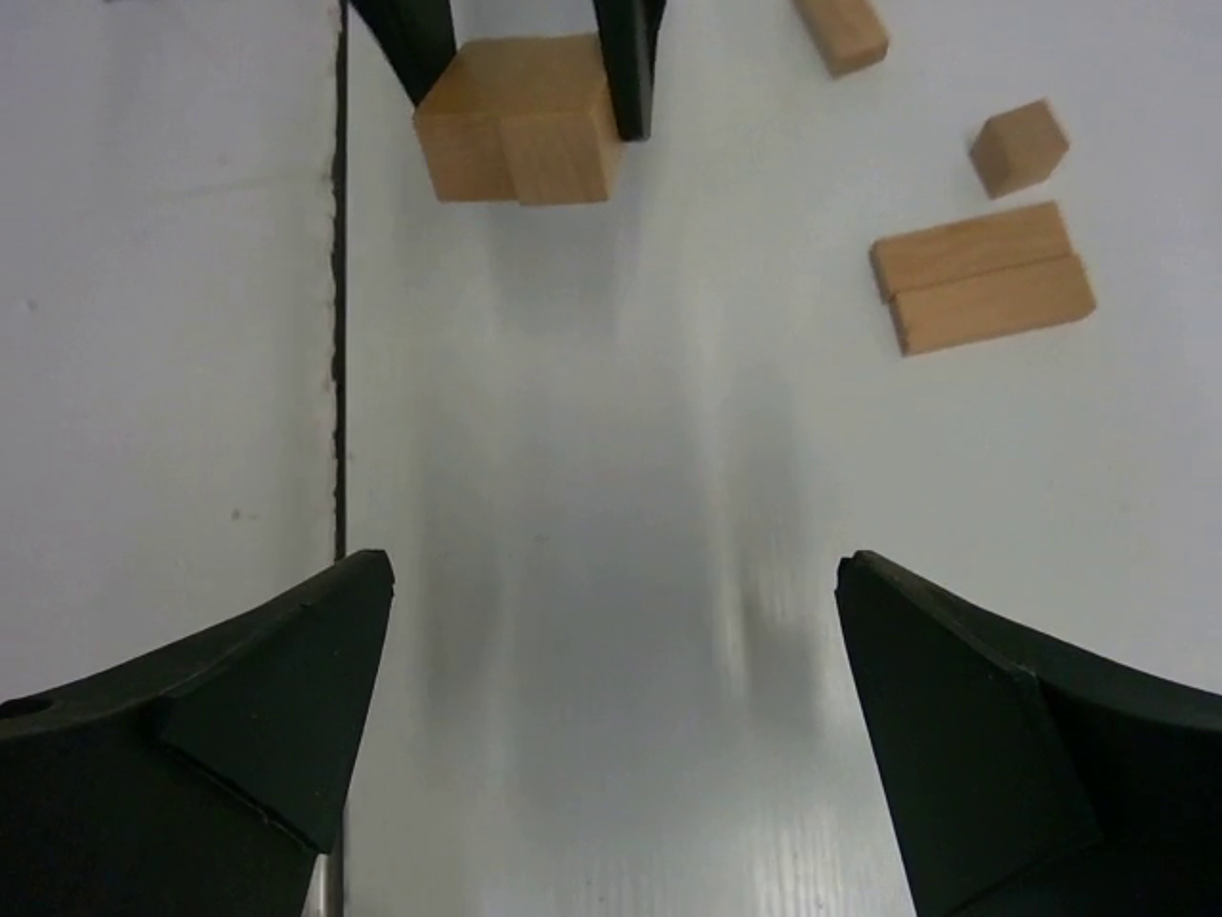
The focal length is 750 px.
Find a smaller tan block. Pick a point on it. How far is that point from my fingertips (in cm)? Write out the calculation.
Where the fingertips would meet: pixel (610, 577), depth ≈ 14.9 cm
Smaller tan block: pixel (1003, 239), depth ≈ 30.3 cm
Ahead = object depth - fingertip depth = 30.3 - 14.9 = 15.4 cm
Right of the fingertips ≈ 15.7 cm
Down from the fingertips ≈ -11.4 cm
Total distance = sqrt(ahead^2 + right^2 + down^2) = sqrt(15.4^2 + 15.7^2 + (-11.4)^2) = 24.8 cm
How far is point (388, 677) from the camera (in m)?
0.307
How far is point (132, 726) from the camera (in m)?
0.073
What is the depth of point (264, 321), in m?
0.344
